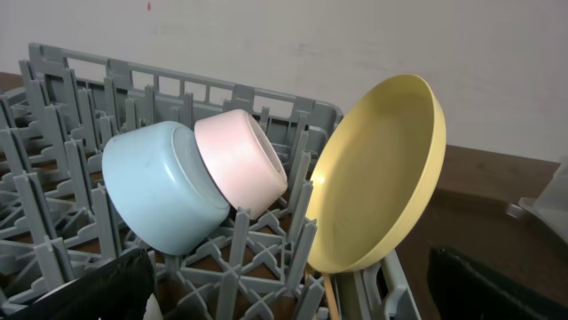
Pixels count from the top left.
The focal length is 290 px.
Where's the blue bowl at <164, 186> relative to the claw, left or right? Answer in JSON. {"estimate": "left"}
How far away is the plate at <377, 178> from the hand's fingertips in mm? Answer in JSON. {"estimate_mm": 187}
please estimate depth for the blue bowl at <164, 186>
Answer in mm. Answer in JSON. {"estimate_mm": 210}
